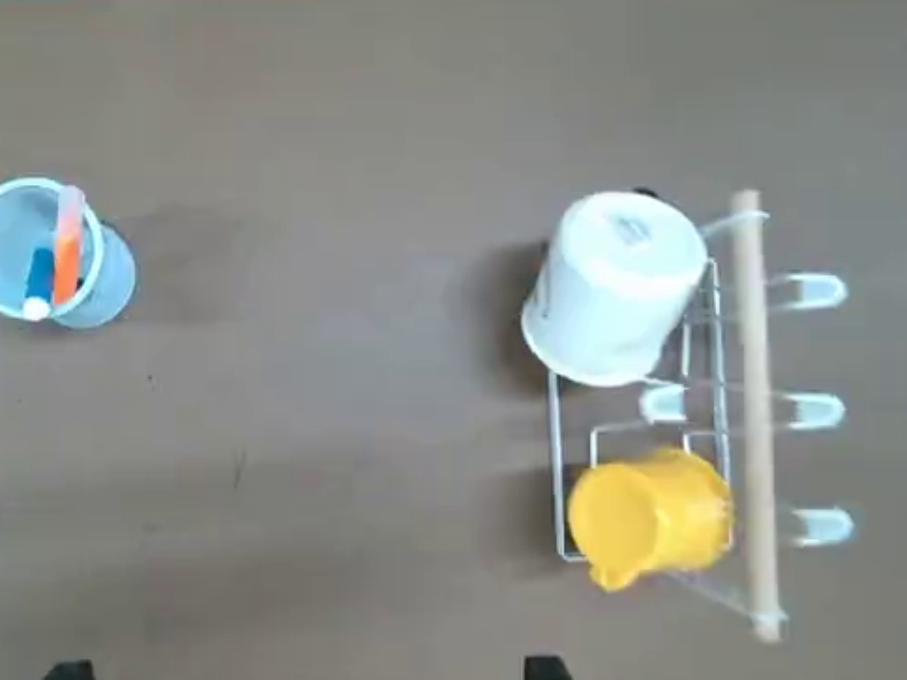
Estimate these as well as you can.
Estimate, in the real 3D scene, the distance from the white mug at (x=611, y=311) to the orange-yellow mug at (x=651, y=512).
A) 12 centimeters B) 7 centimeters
A) 12 centimeters

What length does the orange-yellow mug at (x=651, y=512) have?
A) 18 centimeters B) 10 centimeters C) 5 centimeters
B) 10 centimeters

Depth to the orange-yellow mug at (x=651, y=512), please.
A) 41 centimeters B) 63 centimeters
A) 41 centimeters

